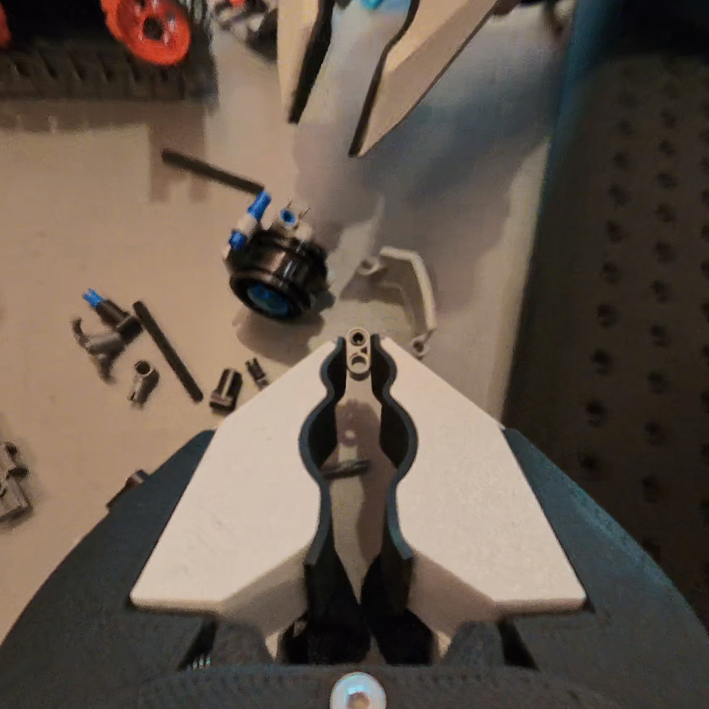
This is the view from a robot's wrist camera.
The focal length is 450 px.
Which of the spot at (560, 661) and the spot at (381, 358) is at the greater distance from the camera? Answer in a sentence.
The farther one is the spot at (381, 358).
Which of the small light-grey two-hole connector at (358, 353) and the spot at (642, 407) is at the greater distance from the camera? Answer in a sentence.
The farther one is the spot at (642, 407).
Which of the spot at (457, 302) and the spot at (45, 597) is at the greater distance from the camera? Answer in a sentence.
The farther one is the spot at (457, 302).
